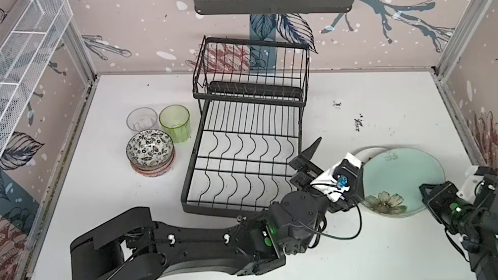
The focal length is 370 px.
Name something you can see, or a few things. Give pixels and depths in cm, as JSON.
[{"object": "clear glass tumbler", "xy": [147, 118], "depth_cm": 105.7}, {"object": "pink floral bowl", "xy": [154, 148], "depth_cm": 99.1}, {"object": "blue zigzag patterned bowl", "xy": [162, 173], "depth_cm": 95.0}, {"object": "green glass tumbler", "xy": [173, 117], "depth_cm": 102.3}]
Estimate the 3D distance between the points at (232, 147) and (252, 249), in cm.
46.6
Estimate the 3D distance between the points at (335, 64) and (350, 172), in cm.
72.8
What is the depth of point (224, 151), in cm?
100.6
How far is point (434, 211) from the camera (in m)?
0.746
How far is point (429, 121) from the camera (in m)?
1.103
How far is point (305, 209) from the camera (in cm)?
55.5
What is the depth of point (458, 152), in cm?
103.3
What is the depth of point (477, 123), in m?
1.093
